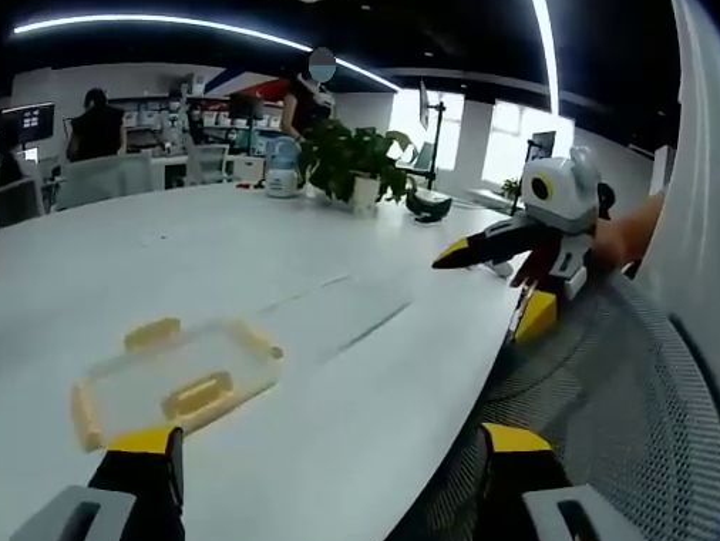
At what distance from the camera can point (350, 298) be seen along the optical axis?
41.3 cm

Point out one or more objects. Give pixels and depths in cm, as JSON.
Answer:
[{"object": "table", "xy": [319, 228], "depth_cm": 70.6}]

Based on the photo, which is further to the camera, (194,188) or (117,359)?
(194,188)

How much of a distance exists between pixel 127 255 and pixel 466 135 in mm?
5598

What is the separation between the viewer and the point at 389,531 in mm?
133

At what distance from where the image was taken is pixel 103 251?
16.44 inches

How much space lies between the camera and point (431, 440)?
20.9 centimetres

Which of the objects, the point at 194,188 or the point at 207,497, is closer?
the point at 207,497

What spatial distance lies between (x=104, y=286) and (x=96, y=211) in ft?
1.991

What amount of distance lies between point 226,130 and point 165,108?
4.444ft

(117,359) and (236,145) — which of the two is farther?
(236,145)

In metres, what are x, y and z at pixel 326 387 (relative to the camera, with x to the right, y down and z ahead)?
(-0.029, 0.102, 0.249)

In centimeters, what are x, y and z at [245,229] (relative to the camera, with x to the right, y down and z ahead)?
(-24.7, -9.0, 61.8)

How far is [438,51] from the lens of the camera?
12.817ft

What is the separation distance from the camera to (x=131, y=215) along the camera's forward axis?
2.084 feet

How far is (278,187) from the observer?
0.976 m

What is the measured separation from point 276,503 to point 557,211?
0.330 m

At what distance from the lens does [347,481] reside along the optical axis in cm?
16.6
